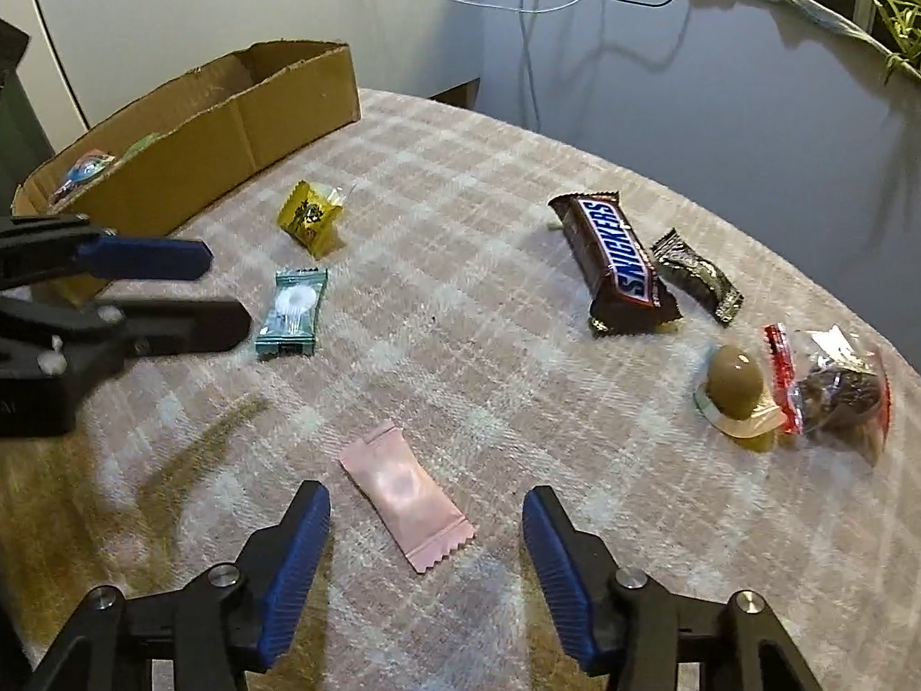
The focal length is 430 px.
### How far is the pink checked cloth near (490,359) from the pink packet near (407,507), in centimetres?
6.4

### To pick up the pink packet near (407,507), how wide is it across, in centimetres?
2.1

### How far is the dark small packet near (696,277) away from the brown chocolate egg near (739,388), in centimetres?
6.1

